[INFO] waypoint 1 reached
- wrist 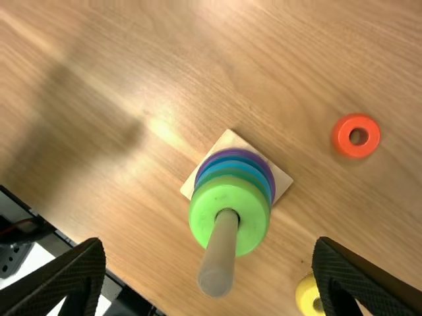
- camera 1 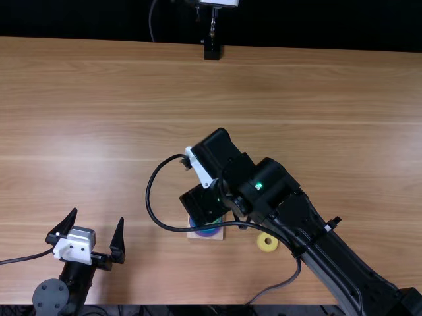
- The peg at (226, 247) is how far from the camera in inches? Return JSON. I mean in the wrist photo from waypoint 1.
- {"value_in": 4.7}
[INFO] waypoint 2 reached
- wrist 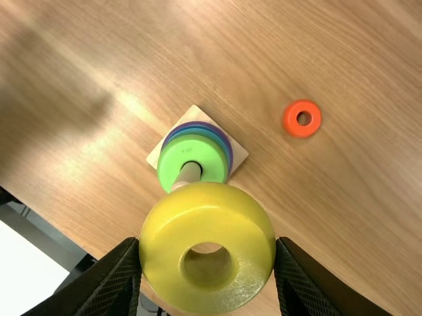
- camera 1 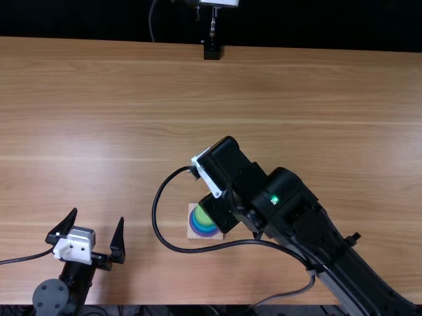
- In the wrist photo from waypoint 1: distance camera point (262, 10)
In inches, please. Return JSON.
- {"value_in": 10.0}
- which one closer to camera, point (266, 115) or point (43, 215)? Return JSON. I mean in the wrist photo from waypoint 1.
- {"value": "point (266, 115)"}
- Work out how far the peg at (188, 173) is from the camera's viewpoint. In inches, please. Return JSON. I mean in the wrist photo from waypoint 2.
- {"value_in": 6.6}
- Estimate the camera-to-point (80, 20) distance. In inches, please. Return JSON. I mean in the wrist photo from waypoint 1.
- {"value_in": 11.1}
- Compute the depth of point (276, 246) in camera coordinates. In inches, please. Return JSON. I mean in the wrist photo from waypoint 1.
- {"value_in": 11.1}
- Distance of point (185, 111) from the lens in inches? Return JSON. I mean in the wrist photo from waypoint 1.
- {"value_in": 10.9}
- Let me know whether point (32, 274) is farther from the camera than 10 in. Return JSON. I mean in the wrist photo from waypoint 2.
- {"value": true}
